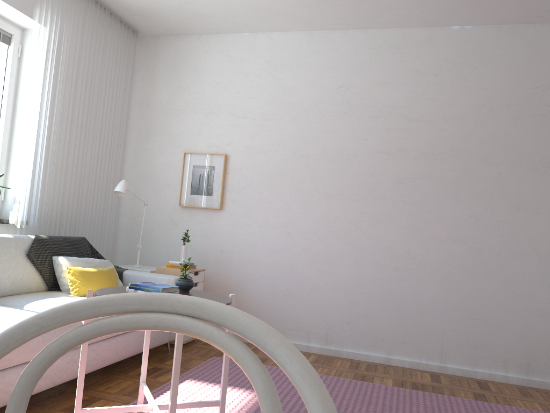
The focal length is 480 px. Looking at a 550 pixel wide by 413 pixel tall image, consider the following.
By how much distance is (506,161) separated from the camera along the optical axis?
12.7ft

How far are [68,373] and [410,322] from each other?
2673 mm

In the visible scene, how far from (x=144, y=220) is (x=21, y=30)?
6.33ft

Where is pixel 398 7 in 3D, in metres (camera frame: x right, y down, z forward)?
(1.00, -1.67, 3.83)

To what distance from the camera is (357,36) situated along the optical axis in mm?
4283

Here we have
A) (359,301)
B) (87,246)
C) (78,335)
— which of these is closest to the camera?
(78,335)

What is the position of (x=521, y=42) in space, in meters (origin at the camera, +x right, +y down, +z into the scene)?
(2.03, -1.41, 3.91)

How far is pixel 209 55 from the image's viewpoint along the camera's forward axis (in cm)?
467

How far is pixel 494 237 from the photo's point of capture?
3867mm

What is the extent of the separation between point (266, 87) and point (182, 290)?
105 inches

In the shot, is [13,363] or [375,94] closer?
[13,363]

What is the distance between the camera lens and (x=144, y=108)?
4824 millimetres

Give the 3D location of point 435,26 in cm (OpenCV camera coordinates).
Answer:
(138, -162, 409)

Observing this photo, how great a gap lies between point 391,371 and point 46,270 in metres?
2.71

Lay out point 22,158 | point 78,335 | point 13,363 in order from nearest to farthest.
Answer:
point 78,335, point 13,363, point 22,158

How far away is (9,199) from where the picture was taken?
146 inches

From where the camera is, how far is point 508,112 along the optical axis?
3901 millimetres

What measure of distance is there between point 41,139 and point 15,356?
1.99m

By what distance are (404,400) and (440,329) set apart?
1.04m

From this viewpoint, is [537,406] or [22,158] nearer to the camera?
[537,406]

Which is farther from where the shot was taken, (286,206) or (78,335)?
(286,206)

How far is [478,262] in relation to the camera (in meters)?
3.89

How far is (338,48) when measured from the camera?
4325mm
